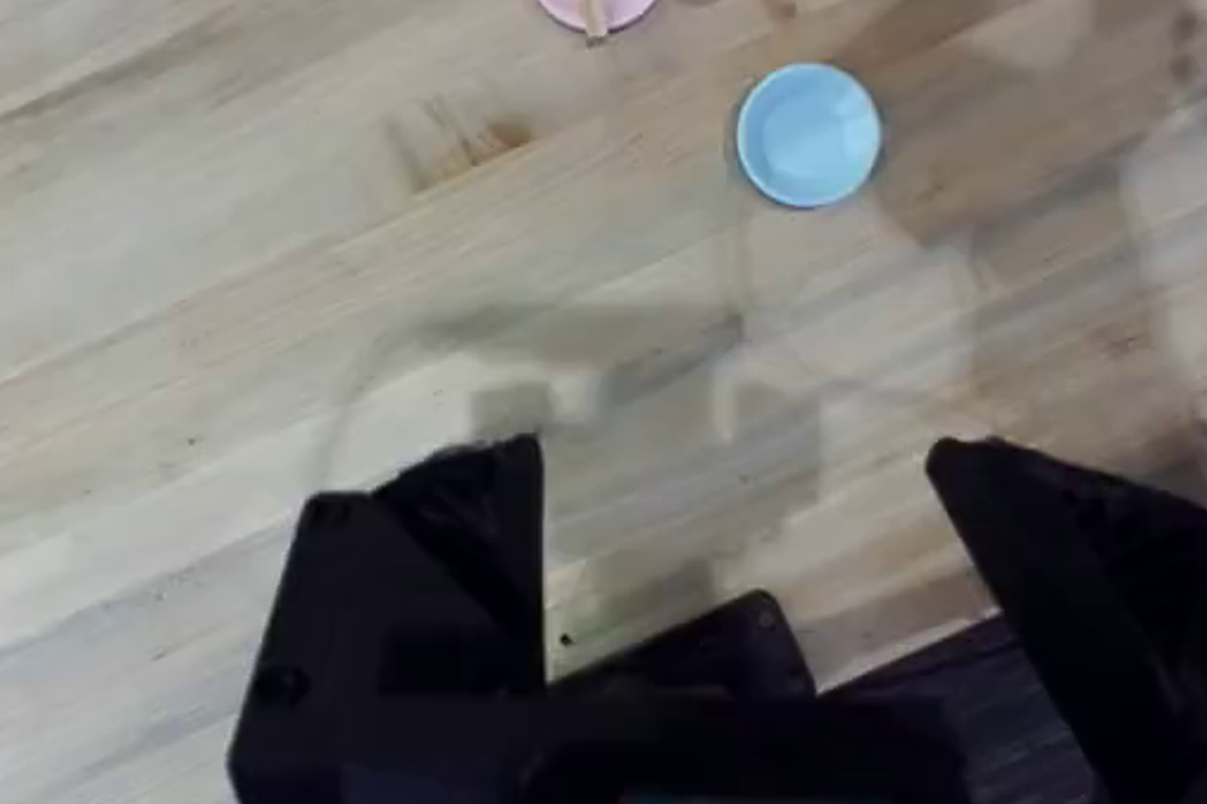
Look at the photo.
estimated depth of the light blue plate located at [810, 120] (mm): 487
true width of the light blue plate located at [810, 120] (mm): 80
